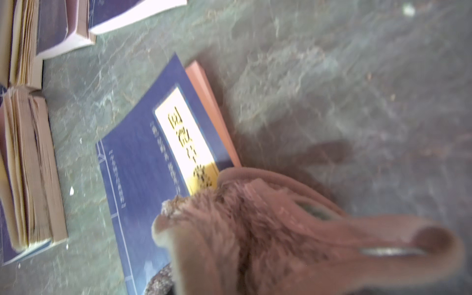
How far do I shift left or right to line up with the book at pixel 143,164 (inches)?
3.0 inches to the left

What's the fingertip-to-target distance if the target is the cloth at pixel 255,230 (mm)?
32 millimeters

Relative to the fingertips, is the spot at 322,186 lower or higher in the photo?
higher

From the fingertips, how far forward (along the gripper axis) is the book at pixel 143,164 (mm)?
56 millimeters

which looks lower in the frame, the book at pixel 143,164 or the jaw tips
the jaw tips

